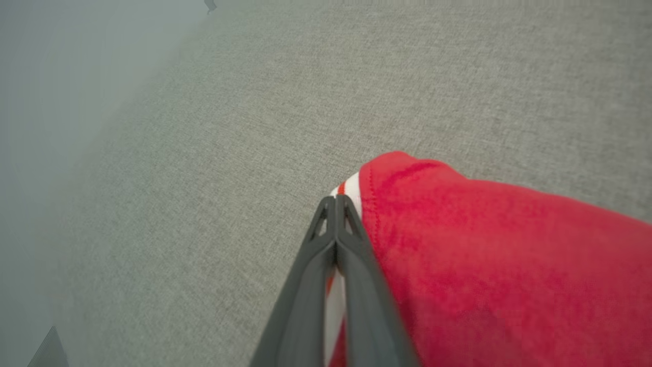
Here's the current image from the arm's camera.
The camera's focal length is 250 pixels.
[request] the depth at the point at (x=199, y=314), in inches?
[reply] 5.1in
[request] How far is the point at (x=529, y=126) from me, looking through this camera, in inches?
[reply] 4.2in
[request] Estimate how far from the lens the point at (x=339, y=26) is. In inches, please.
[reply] 7.9in
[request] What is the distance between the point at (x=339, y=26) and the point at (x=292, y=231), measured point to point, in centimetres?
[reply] 17.0cm
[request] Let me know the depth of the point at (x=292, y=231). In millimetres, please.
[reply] 127mm
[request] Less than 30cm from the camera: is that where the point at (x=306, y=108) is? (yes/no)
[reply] yes
